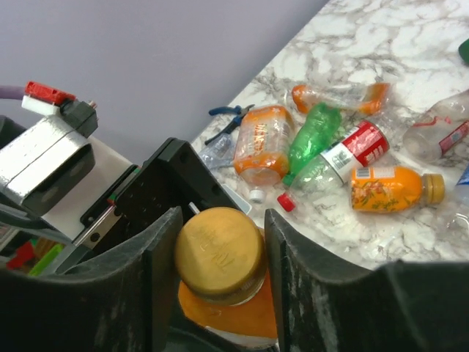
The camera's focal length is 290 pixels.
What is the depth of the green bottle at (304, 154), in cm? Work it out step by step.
Actual span ≈ 15.6 cm
Edge pixels: (288, 186), (330, 108)
Apparent span = √((330 − 288)² + (186 − 108)²) = 89 px
Depth = focal length × actual span / apparent span = 290 × 15.6 / 89 = 50.8 cm
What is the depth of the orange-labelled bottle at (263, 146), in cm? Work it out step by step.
Actual span ≈ 19.3 cm
Edge pixels: (254, 202), (271, 105)
Apparent span = √((271 − 254)² + (202 − 105)²) = 98 px
Depth = focal length × actual span / apparent span = 290 × 19.3 / 98 = 57.1 cm
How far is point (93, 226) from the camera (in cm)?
17.1
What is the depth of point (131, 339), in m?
0.077
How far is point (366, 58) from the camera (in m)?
0.589
